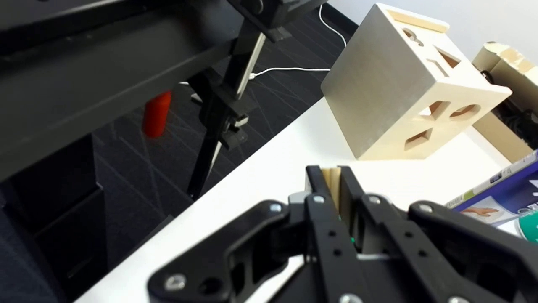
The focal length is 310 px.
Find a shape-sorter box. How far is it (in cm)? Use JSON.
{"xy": [378, 84], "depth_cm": 37.8}
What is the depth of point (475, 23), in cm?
200.9
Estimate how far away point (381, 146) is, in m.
0.398
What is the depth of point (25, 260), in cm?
84.8
